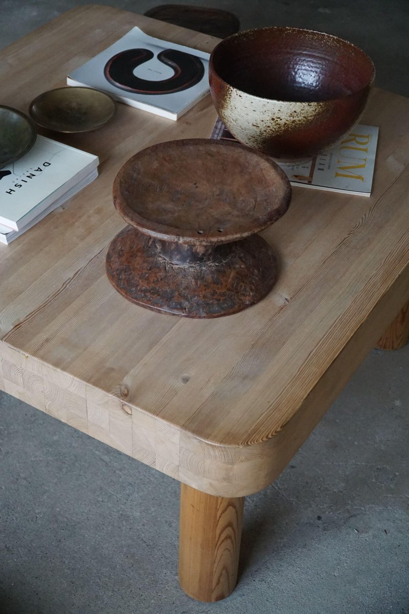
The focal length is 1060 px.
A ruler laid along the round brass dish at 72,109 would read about 0.2 meters.
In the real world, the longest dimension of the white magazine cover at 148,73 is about 0.3 meters.
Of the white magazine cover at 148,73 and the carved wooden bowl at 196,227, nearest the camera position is the carved wooden bowl.
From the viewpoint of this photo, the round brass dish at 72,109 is 2.2 meters away.
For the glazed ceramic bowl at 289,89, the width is 0.3 meters.
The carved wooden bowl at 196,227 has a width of 0.3 meters.
